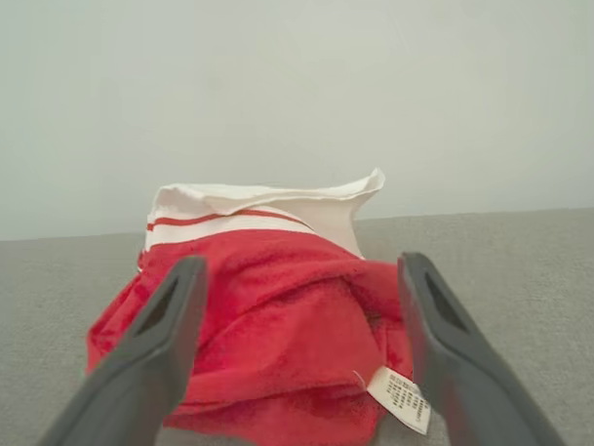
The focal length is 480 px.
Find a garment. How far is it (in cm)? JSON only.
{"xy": [303, 333], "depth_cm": 19.8}
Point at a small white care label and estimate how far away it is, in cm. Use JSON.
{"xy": [390, 388], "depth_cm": 22.3}
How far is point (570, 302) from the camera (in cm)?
30.0
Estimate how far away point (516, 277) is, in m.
0.332
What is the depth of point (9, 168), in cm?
69.5
